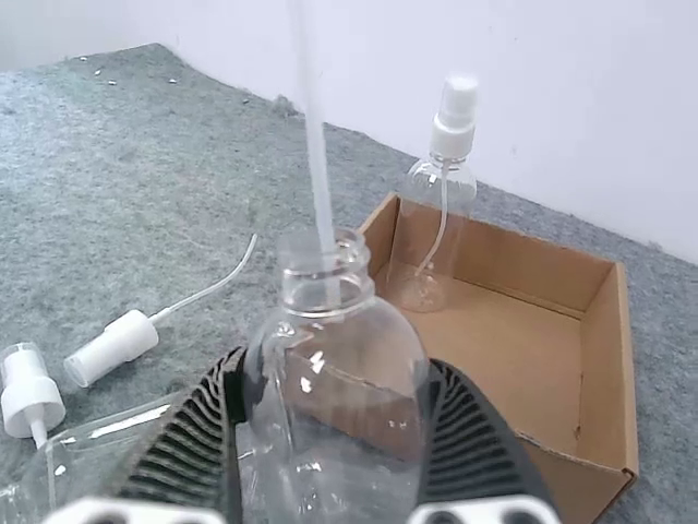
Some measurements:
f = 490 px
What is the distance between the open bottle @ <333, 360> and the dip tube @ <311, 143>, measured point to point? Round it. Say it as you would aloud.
forty-three centimetres

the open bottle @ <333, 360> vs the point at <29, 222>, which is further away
the point at <29, 222>

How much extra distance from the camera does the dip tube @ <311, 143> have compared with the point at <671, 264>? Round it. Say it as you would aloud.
ten centimetres

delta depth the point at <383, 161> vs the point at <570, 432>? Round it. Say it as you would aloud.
twenty-five centimetres

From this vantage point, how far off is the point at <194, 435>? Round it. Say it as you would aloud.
nine centimetres

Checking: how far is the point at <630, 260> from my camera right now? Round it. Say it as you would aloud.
forty-one centimetres

